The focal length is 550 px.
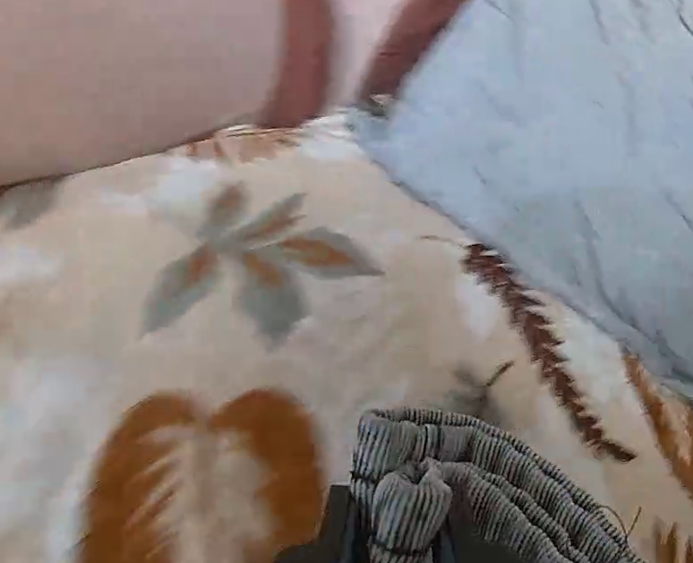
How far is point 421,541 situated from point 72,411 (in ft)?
0.57

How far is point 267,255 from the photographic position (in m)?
0.34

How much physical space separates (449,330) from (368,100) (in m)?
0.30

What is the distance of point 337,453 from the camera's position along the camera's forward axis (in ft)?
0.80

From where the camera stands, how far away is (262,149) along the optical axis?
0.45 m

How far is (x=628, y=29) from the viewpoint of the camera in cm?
40.3

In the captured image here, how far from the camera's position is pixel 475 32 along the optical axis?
1.540 ft

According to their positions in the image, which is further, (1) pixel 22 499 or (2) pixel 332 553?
(1) pixel 22 499

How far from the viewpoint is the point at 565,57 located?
431mm

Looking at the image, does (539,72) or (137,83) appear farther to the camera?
(539,72)

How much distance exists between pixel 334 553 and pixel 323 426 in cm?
16.8

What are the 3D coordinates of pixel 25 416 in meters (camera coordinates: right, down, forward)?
(-0.136, 0.051, 0.198)

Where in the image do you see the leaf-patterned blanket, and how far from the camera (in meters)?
[42,368], 0.219 meters

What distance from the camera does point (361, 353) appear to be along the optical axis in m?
0.30

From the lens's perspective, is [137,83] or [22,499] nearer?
[22,499]

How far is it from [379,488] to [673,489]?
0.31 m

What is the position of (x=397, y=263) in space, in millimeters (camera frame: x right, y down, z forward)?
(35, -13, 387)

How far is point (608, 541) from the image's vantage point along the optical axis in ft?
0.41

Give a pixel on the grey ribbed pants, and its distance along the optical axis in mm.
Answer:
(517, 502), 123 mm
